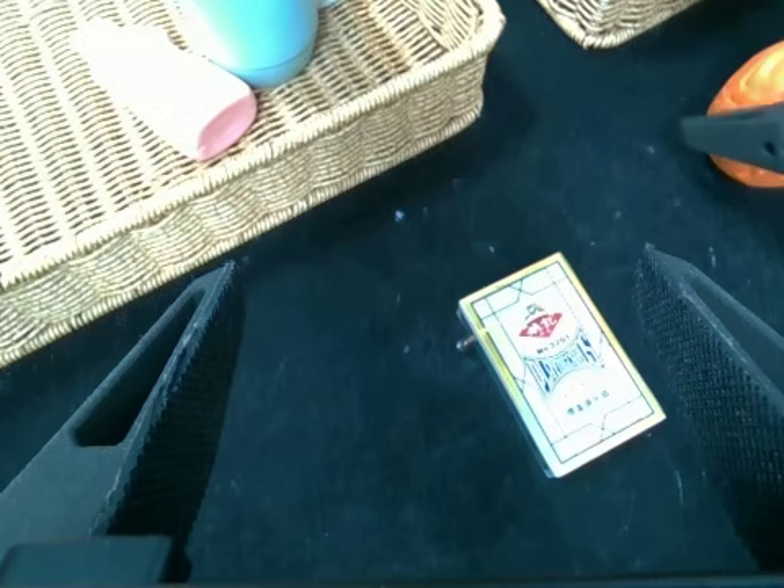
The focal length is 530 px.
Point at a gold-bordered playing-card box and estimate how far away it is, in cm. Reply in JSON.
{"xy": [582, 399], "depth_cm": 25.4}
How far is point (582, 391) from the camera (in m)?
0.255
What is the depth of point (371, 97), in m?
0.249
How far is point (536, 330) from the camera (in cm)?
26.5
